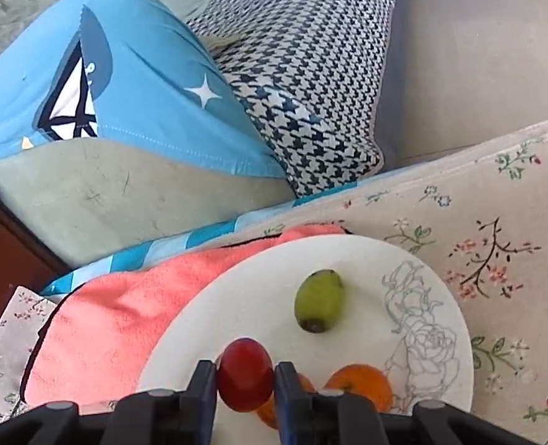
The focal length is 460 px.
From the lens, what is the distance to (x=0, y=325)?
44.2cm

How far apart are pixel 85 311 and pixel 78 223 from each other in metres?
0.161

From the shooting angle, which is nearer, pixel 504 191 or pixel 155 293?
pixel 504 191

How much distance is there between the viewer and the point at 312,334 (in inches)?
10.35

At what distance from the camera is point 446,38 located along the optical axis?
1.130 metres

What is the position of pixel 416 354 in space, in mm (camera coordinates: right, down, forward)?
(71, 64, 215)

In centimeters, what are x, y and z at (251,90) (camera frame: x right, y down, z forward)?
(-2.0, -12.5, 42.8)

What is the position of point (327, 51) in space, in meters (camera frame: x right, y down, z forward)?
(0.077, -0.241, 0.620)

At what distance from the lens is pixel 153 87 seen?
0.340 metres

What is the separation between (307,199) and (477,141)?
1.896 feet

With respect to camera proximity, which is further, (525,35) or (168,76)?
(525,35)

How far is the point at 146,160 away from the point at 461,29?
1.079 metres

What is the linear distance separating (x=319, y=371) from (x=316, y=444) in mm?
156

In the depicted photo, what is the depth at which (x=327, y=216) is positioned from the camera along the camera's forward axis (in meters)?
0.343

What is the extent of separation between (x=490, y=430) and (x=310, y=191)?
0.409m

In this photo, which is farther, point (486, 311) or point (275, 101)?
point (275, 101)

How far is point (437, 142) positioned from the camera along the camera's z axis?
86.7 centimetres

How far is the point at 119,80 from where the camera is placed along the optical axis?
33.7cm

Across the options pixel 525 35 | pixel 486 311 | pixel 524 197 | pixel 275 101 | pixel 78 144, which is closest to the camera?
pixel 486 311

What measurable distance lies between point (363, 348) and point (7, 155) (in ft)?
1.332

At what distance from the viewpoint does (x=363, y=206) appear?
0.331 metres

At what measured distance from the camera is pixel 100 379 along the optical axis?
318 mm

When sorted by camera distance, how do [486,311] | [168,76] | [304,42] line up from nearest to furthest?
[486,311], [168,76], [304,42]
